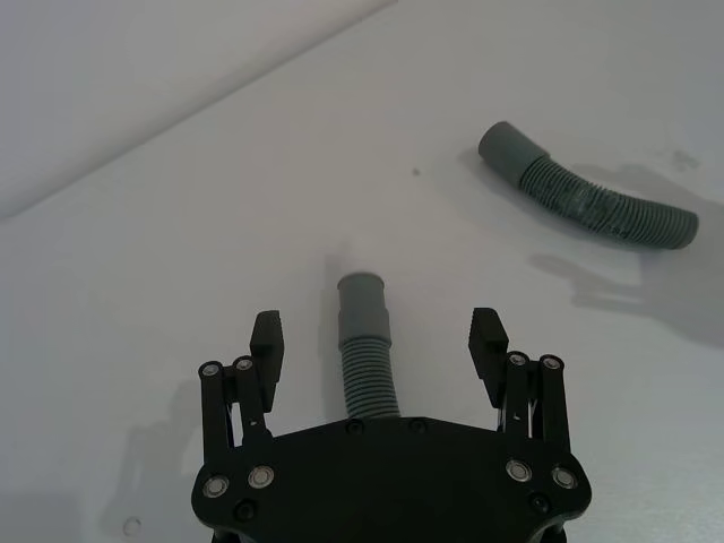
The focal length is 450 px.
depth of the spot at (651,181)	30 centimeters.
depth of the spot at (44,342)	22 centimeters.
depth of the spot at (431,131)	33 centimeters.
